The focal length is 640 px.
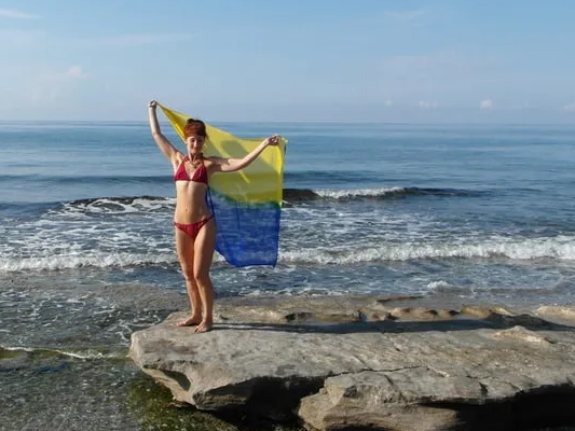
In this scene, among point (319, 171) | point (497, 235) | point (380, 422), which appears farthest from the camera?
point (319, 171)

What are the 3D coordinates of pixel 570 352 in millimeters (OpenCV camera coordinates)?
(2963, 1470, 7430)

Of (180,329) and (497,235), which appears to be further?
(497,235)

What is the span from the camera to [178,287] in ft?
39.2

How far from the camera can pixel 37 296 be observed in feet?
34.8

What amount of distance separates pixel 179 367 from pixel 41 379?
186 centimetres

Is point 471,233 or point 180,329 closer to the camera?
point 180,329

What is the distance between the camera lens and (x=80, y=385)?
7.03 meters

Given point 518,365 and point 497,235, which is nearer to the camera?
point 518,365

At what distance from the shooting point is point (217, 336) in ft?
23.5

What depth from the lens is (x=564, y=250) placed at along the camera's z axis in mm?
16515

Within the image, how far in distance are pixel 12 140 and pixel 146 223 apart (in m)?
44.5

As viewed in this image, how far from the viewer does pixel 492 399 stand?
19.8 ft

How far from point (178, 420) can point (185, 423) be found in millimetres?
94

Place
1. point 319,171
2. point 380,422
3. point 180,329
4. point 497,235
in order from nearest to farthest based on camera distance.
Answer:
point 380,422, point 180,329, point 497,235, point 319,171

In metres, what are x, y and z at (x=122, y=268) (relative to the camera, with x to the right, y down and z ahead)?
(-3.45, 1.12, 13.09)

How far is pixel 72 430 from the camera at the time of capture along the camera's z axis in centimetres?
593

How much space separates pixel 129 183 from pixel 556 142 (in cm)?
5430

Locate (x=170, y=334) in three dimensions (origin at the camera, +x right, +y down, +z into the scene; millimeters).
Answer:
(-1314, 1339, 7116)

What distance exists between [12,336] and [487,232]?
1398 centimetres

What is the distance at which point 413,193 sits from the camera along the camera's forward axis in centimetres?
2816

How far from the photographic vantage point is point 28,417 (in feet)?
20.1

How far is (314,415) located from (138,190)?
21723 mm
